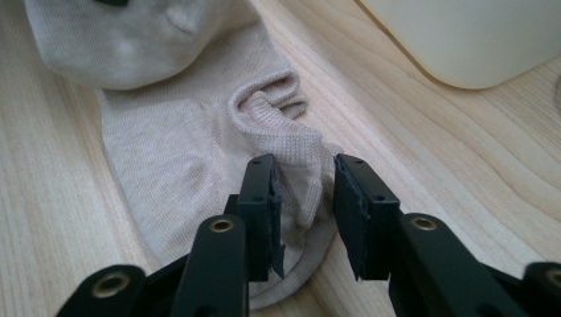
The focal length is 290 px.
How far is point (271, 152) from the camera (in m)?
0.092
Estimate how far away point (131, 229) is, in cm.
11.1
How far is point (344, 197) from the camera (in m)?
0.082
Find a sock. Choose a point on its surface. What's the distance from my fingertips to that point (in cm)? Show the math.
Where the fingertips would meet: at (302, 175), depth ≈ 11.2 cm
Sock: at (207, 108), depth ≈ 11.0 cm
Forward = object depth - fingertip depth = 11.0 - 11.2 = -0.2 cm
Right of the fingertips ≈ -3.7 cm
Down from the fingertips ≈ -2.6 cm
Distance = √(forward² + right² + down²) = √((-0.2)² + (-3.7)² + (-2.6)²) = 4.5 cm
